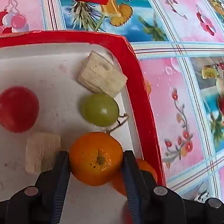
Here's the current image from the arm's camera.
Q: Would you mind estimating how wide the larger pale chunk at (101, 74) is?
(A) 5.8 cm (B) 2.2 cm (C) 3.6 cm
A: C
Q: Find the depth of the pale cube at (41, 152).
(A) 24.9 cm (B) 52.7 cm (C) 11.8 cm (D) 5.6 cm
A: C
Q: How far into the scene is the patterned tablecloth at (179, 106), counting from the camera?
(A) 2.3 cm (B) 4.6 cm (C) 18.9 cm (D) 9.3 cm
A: C
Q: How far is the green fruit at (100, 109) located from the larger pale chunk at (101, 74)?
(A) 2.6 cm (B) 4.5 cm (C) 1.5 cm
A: A
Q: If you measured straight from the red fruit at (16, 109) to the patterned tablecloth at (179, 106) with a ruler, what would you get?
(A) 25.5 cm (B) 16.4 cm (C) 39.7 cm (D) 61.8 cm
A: B
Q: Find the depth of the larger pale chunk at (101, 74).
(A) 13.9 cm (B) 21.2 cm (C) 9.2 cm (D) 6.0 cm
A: A
